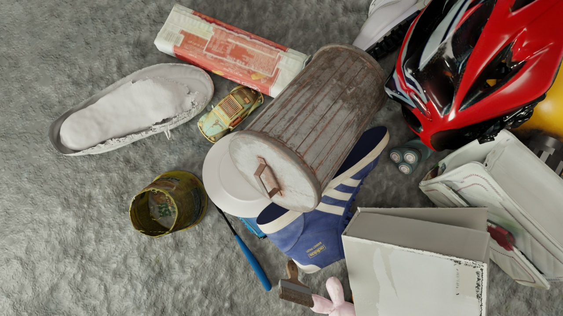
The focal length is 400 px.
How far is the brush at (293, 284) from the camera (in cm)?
56.4
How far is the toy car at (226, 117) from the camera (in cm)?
61.4
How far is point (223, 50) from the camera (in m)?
0.590
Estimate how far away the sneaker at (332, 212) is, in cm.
58.4
